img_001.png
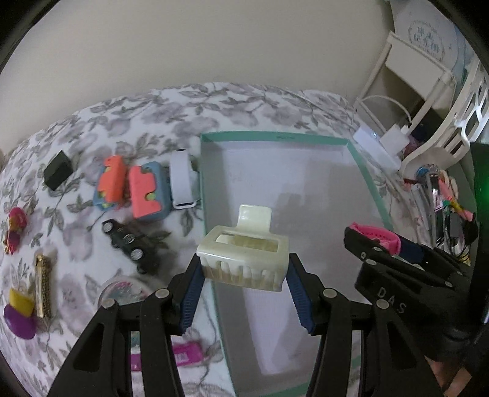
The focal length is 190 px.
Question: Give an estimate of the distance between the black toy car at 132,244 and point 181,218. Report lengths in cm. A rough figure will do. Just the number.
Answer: 6

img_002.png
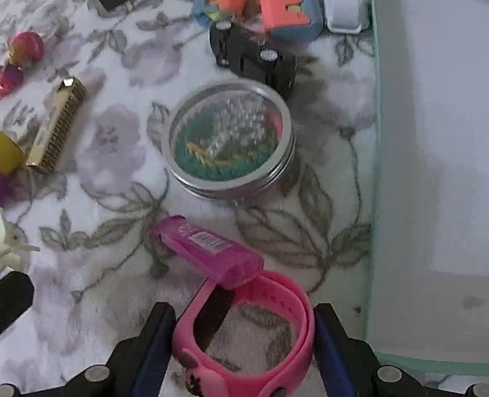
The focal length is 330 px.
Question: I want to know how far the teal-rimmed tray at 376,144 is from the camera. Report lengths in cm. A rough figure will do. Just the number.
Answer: 18

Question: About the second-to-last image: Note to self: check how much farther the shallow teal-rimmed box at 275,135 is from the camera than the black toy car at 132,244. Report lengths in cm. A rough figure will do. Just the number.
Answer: 9

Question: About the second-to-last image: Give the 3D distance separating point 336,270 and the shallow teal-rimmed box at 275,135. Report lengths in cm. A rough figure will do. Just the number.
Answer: 19

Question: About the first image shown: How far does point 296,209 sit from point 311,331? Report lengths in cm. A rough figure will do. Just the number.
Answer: 16

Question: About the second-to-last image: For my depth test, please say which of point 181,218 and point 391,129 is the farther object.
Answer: point 391,129

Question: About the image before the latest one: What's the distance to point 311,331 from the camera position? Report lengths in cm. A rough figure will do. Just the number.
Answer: 6

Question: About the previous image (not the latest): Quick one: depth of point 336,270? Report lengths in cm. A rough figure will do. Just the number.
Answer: 19

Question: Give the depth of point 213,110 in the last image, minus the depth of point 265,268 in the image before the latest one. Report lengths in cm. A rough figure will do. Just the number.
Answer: 8

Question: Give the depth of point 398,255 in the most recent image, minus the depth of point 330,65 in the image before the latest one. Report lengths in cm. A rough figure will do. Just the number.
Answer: -18

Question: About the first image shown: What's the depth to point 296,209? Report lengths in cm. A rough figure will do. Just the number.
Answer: 21

